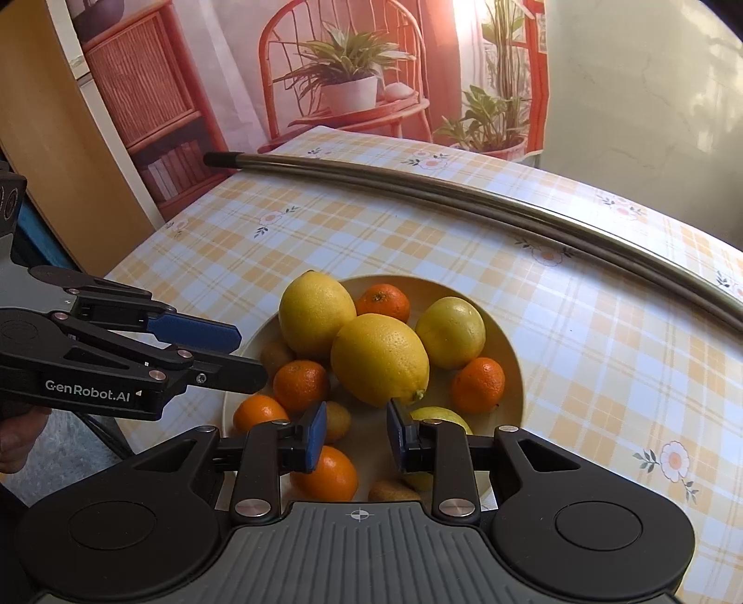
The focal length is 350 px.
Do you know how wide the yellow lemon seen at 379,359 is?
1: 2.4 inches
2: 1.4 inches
1: 2.4 inches
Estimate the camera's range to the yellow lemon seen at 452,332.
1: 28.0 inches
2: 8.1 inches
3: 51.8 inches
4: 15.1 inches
2: 8.1 inches
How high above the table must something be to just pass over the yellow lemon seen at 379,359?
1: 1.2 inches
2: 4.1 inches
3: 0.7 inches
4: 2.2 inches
4: 2.2 inches
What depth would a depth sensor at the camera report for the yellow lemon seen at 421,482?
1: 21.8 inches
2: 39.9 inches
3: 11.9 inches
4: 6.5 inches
4: 6.5 inches
